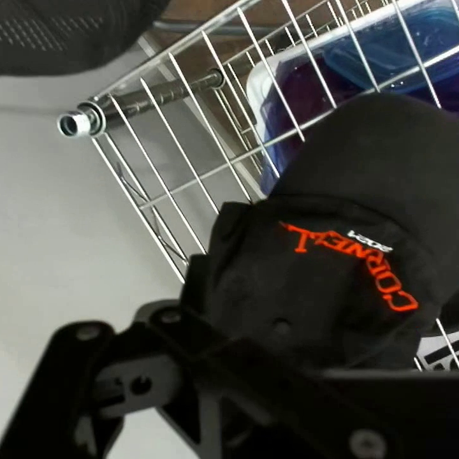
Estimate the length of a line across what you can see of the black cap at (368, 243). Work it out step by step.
Real size ~ 14.3 cm
Edges: (278, 181), (448, 299)
Apparent size = sqrt((448 - 278)**2 + (299 - 181)**2) = 207 px
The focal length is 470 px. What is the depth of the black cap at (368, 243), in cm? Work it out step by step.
Distance = focal length * real size / apparent size = 470 * 14.3 / 207 = 32.5 cm
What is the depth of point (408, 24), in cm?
47.0
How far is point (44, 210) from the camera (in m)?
0.72
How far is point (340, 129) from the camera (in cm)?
30.0
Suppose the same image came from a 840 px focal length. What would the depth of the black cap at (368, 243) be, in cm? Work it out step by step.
Distance = focal length * real size / apparent size = 840 * 14.3 / 207 = 58.0 cm
